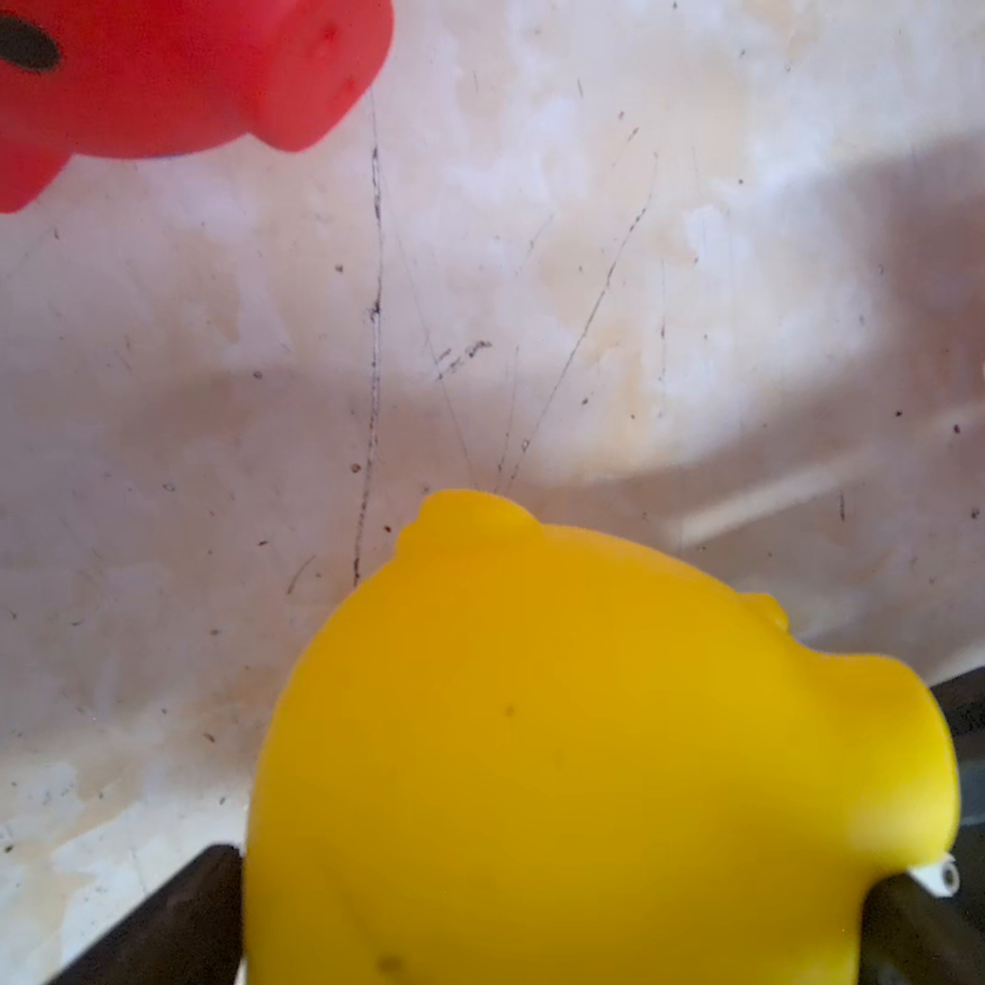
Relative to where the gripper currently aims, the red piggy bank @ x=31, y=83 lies 6.3 centimeters to the left and 10.1 centimeters up.
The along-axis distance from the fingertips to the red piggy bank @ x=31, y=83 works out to 3.0 centimeters.
